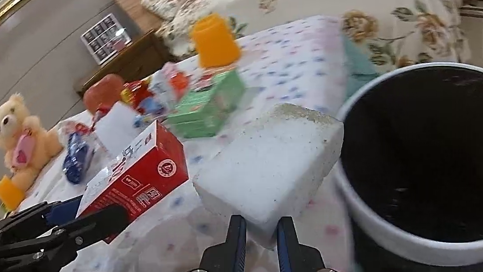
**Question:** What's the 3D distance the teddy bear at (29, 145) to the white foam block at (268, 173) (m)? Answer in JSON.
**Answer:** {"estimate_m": 0.64}

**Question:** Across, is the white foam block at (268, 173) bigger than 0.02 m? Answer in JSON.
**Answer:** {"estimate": true}

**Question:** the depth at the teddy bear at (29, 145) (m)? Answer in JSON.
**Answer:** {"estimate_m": 0.47}

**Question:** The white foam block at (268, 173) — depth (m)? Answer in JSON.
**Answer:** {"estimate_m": 0.12}

